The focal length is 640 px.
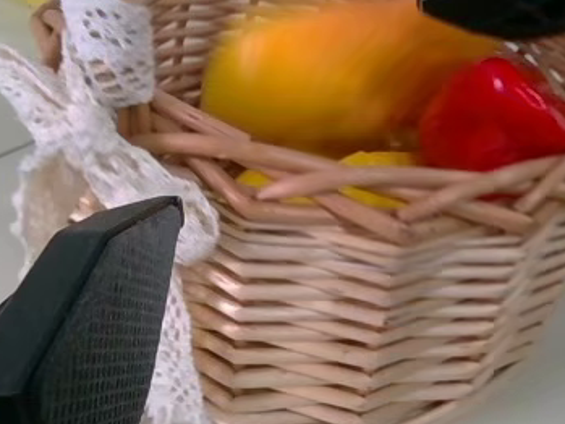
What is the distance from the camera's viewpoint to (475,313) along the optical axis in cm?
17.0

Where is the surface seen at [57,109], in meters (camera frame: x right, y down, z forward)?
(-0.051, -0.024, 0.150)

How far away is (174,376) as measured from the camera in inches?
7.38

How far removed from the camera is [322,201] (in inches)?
5.58

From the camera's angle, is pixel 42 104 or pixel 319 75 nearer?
pixel 42 104

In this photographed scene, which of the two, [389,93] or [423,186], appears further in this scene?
[389,93]

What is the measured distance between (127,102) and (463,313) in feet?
0.331

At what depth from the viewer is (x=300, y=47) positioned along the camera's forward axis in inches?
8.21

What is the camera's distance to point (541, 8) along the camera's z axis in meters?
0.165

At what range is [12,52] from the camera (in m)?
0.161

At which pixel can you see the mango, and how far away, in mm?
(337, 73), 209 mm

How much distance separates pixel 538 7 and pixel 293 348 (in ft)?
0.370

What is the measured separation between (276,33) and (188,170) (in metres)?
0.082

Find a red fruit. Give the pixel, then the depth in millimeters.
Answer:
(497, 117), 189 millimeters

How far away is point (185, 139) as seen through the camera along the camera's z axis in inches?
5.75

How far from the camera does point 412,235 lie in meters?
0.142

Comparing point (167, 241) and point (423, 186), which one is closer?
point (167, 241)

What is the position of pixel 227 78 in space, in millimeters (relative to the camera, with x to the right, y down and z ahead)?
(-19, -46, 220)

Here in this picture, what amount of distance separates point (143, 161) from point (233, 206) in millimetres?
22
